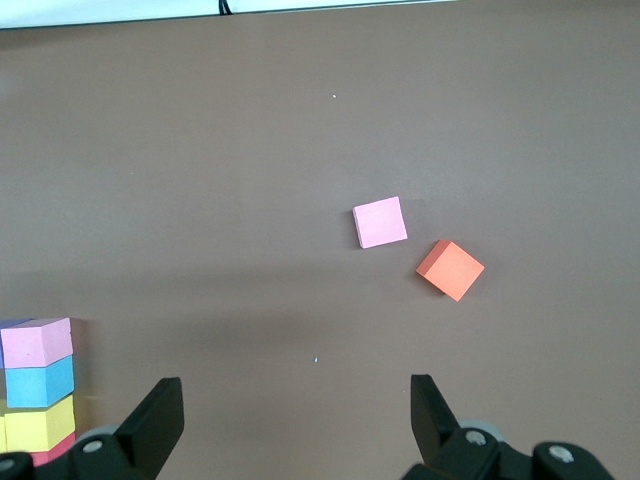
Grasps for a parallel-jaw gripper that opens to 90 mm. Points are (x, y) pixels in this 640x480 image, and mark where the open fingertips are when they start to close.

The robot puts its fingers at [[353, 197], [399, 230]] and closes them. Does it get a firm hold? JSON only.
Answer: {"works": false, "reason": "finger_hits_object"}

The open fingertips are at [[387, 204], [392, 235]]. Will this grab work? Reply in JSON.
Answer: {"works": false, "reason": "too_narrow"}

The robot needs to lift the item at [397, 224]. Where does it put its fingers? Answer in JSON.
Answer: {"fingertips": [[350, 229], [406, 216]]}

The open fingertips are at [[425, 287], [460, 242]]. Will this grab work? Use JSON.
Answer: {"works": true}

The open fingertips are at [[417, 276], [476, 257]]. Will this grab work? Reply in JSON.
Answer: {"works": true}

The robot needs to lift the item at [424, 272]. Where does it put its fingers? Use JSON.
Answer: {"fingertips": [[433, 293], [460, 242]]}

